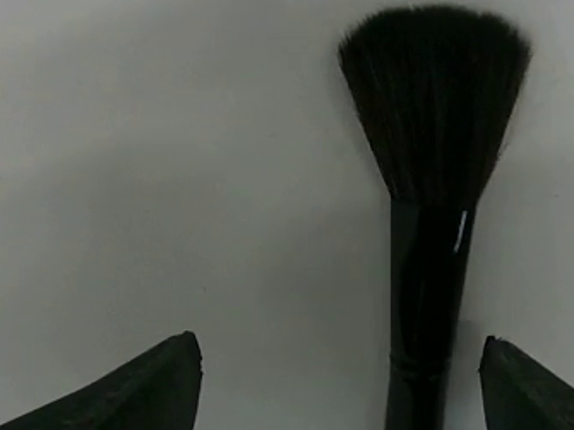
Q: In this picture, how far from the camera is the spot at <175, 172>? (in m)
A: Around 0.169 m.
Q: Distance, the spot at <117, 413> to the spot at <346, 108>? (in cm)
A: It comes to 8.2 cm.
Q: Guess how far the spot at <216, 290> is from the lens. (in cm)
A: About 17.4 cm from the camera.
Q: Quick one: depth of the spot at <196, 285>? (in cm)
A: The spot at <196, 285> sits about 17.5 cm away.
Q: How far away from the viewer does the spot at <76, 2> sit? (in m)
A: 0.166 m, roughly.
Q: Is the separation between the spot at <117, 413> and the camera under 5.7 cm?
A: No.
